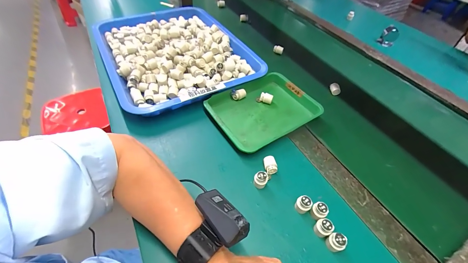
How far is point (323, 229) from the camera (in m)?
0.29
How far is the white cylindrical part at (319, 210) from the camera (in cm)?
31.6
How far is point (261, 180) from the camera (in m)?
0.34
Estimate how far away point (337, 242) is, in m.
0.28
